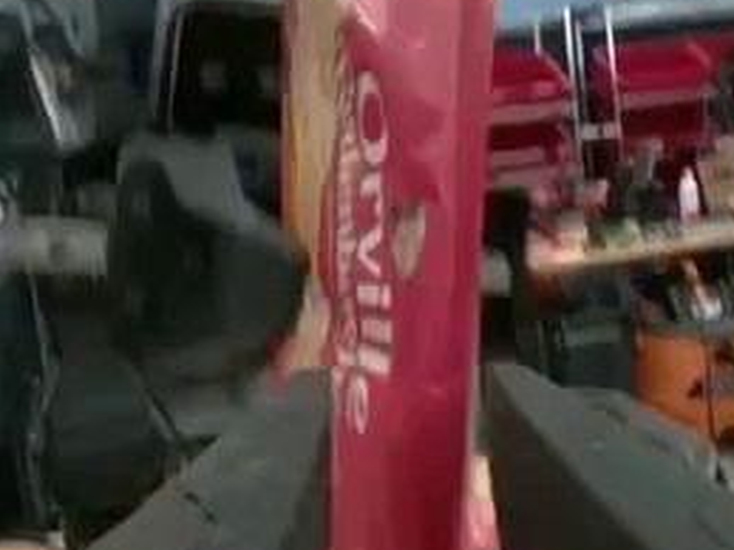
Work out how far the spot at (128, 452) is from the camera's viewpoint.
Roughly 604 millimetres.
Give the depth of the spot at (134, 347) relative to the camera.
Roughly 233 millimetres.
Can you tell how far the spot at (420, 43) is from the camera?
Roughly 115 millimetres.
